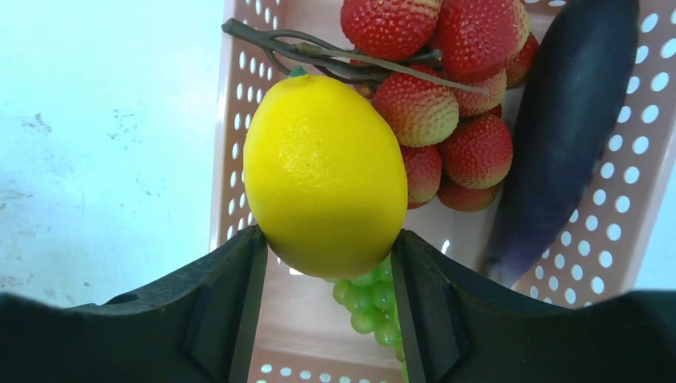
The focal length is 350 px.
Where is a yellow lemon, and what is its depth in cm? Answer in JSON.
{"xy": [324, 171], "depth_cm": 11.5}
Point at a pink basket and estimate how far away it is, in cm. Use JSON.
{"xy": [311, 349], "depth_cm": 27.5}
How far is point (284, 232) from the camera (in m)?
0.124
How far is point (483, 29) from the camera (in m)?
0.132
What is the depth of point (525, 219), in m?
0.195
